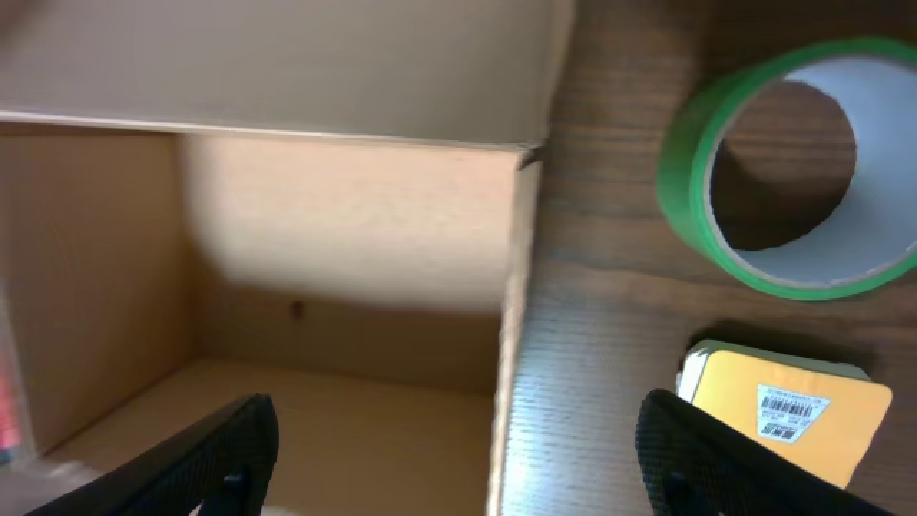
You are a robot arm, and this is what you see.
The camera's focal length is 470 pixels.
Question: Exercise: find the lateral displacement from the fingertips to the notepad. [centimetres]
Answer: 16.2 centimeters right

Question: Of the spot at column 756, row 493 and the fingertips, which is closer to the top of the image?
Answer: the fingertips

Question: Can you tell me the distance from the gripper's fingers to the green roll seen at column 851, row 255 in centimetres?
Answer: 17.9 centimeters

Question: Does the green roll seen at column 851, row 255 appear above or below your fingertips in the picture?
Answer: above

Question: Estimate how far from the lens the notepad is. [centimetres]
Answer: 21.1 centimeters

